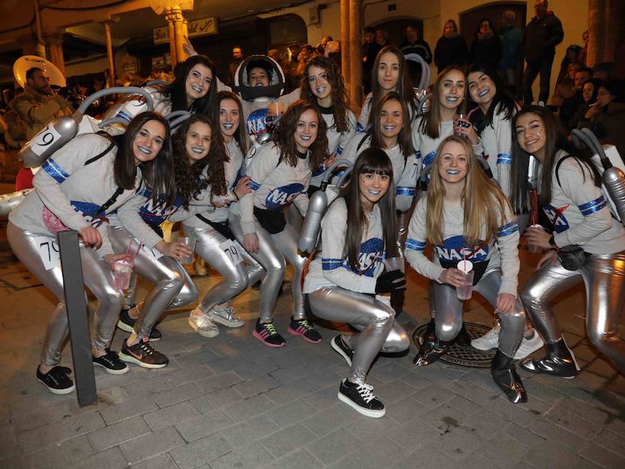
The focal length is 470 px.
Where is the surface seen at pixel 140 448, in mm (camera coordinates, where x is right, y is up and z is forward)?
(-985, -1224, 2725)

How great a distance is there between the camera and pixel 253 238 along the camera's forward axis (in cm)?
414

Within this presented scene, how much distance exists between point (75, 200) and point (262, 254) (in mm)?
1565

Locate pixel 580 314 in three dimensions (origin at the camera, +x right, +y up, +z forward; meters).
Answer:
(2.62, -0.78, 4.57)

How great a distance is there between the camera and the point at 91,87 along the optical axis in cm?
1756

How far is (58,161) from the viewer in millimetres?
3111

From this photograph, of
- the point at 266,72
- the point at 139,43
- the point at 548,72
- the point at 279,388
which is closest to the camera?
the point at 279,388

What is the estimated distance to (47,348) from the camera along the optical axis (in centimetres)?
342

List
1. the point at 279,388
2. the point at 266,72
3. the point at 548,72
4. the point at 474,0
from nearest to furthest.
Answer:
the point at 279,388 → the point at 266,72 → the point at 548,72 → the point at 474,0

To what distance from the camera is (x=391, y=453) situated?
2663 mm

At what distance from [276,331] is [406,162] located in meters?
1.94

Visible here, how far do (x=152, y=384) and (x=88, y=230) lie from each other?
120cm

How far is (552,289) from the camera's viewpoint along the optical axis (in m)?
3.40

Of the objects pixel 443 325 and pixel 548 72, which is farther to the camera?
pixel 548 72

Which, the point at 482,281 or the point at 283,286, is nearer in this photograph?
the point at 482,281

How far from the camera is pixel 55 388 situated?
130 inches

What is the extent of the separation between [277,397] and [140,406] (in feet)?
2.99

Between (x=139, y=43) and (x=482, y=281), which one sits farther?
(x=139, y=43)

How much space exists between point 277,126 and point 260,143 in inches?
14.8

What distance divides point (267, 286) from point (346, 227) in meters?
1.20

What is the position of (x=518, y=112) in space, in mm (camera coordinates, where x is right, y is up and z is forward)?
(1521, 897, 3454)

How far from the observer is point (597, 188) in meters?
3.10

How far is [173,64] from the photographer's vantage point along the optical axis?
13.3m
